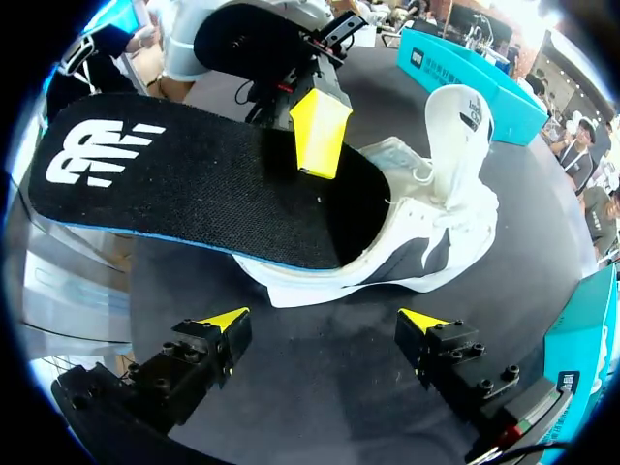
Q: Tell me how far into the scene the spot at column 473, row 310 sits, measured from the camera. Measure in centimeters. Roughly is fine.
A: 19 centimeters
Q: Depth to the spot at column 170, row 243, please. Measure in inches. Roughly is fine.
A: 9 inches
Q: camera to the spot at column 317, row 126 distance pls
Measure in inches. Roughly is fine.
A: 3 inches
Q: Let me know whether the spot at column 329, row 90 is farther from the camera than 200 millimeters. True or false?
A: False
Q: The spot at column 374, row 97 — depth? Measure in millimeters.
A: 335 millimeters
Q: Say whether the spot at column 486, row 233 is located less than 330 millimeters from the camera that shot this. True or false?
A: True
